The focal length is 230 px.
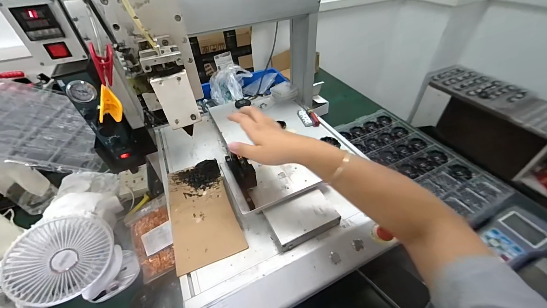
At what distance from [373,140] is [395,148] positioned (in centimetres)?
7.0

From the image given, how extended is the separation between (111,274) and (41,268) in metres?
0.117

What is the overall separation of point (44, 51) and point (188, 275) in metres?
0.454

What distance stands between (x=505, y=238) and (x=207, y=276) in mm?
659

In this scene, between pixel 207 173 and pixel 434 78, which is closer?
pixel 207 173

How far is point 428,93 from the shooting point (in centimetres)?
141.8

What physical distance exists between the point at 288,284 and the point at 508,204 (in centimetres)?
66.2

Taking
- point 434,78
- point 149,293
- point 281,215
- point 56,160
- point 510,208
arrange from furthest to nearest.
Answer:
point 434,78 → point 510,208 → point 56,160 → point 149,293 → point 281,215

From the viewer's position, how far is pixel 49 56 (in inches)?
16.14

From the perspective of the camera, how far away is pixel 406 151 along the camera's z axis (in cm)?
73.2

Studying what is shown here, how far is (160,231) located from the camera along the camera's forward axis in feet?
1.859

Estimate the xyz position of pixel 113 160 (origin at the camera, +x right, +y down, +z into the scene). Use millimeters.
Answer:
(-378, 15, 553)

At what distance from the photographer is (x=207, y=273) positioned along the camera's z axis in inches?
15.07

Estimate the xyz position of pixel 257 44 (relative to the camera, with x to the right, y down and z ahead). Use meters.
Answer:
(-0.080, -0.548, 1.171)

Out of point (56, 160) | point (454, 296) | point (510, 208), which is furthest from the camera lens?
point (510, 208)

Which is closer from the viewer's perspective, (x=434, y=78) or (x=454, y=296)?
(x=454, y=296)

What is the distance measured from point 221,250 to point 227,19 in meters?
0.548

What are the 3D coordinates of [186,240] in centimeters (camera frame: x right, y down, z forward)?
(-15.7, 15.6, 42.0)

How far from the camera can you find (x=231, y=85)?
970 mm

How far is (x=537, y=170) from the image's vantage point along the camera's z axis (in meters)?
1.309

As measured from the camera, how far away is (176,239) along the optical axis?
421mm

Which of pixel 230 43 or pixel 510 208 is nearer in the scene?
pixel 510 208

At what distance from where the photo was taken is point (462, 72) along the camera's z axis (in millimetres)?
1445
